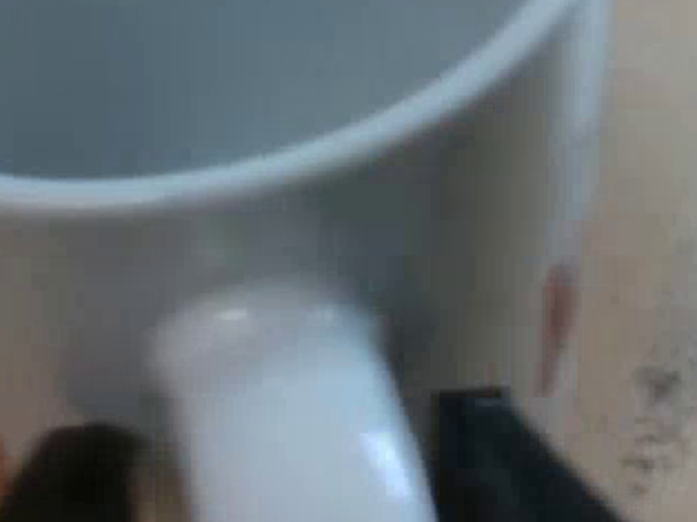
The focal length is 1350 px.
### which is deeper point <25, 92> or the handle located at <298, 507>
Point <25, 92>.

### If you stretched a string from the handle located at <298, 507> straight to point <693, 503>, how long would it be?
10.4 cm.

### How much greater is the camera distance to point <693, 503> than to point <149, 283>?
8.4 cm.

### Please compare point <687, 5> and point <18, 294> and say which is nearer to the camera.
Point <18, 294>.

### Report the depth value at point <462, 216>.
11.1 cm.

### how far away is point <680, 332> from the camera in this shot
20.2 cm.

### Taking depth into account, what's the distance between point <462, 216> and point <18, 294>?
3.6 cm.

